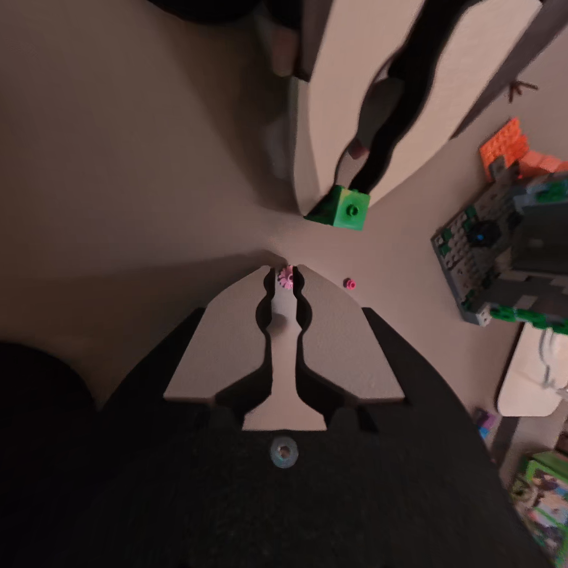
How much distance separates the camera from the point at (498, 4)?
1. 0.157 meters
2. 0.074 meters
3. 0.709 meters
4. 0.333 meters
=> 2
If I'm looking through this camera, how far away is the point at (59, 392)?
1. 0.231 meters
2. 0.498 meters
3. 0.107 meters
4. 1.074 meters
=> 3
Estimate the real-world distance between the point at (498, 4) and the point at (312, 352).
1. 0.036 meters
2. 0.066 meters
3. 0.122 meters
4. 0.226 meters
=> 3
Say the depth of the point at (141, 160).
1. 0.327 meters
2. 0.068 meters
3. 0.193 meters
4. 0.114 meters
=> 4
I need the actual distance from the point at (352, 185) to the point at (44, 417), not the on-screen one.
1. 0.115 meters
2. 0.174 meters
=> 2
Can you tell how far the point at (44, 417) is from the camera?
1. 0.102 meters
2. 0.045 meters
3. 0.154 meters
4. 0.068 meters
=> 1
